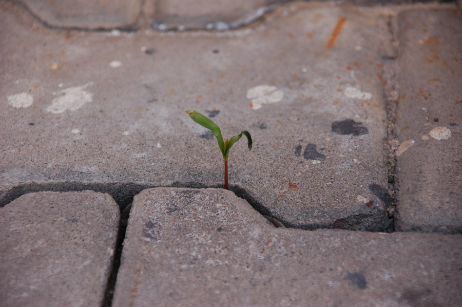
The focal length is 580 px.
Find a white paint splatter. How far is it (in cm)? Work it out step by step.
Position in the image: (70, 99)
Edge pixels: (46, 109), (92, 83)
Apparent span = √((92 − 46)² + (109 − 83)²) = 53 px
Real span ≈ 2.7 cm
Distance = focal length × real span ÷ apparent span = 580 × 2.7 ÷ 53 = 29.5 cm
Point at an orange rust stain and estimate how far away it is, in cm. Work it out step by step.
Position in the image: (336, 32)
Edge pixels: (328, 48), (344, 17)
Apparent span = √((344 − 328)² + (48 − 17)²) = 35 px
Real span ≈ 2.1 cm
Distance = focal length × real span ÷ apparent span = 580 × 2.1 ÷ 35 = 34.8 cm
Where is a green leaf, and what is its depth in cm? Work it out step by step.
Position in the image: (208, 126)
Edge pixels: (187, 110), (224, 158)
Apparent span = √((224 − 187)² + (158 − 110)²) = 61 px
Real span ≈ 2.4 cm
Distance = focal length × real span ÷ apparent span = 580 × 2.4 ÷ 61 = 22.8 cm
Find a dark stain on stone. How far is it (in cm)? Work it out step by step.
Position in the image: (349, 128)
Edge pixels: (332, 126), (368, 130)
Apparent span = √((368 − 332)² + (130 − 126)²) = 36 px
Real span ≈ 1.7 cm
Distance = focal length × real span ÷ apparent span = 580 × 1.7 ÷ 36 = 27.4 cm
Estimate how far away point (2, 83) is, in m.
0.301
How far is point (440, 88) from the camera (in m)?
0.292
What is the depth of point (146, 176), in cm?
25.8
